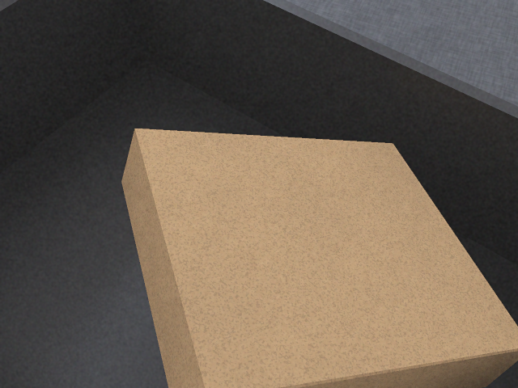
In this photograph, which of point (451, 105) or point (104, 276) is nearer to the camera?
point (451, 105)

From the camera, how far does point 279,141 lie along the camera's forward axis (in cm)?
30.7

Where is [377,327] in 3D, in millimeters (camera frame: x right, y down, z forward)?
(49, 55, 237)

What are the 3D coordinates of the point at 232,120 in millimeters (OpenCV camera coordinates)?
(-22, -60, 474)

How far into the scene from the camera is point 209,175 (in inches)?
10.58

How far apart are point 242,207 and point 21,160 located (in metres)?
0.256

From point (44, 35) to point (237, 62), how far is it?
139 mm

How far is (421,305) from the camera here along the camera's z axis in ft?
0.836

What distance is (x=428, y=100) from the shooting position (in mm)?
351

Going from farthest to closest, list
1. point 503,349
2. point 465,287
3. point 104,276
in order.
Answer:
point 104,276 > point 465,287 > point 503,349

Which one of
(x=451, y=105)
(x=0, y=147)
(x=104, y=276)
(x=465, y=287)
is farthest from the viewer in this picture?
(x=0, y=147)

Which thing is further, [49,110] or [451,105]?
[49,110]

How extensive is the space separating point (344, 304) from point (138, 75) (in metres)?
0.334

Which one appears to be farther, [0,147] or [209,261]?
[0,147]

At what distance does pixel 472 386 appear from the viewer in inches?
10.83

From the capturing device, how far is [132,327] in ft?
1.206

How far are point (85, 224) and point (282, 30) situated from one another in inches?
7.61

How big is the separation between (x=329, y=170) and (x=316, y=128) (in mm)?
136

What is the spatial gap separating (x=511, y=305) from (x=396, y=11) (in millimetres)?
316

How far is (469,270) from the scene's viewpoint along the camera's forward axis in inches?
11.16

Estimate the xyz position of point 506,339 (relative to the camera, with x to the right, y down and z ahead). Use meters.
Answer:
(0.110, 0.065, 0.258)

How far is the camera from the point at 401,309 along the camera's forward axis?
249 millimetres

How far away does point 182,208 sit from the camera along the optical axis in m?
0.248
